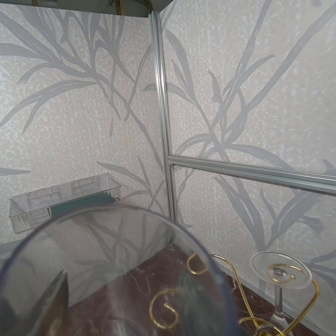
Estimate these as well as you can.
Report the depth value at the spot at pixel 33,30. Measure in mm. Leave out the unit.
504

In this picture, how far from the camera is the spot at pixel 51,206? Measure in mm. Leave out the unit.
589

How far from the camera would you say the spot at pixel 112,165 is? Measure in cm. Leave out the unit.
74.3

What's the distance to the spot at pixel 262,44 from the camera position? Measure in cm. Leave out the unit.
56.2

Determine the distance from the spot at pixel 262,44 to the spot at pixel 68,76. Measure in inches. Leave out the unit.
22.5

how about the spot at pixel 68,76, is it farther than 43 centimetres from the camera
yes

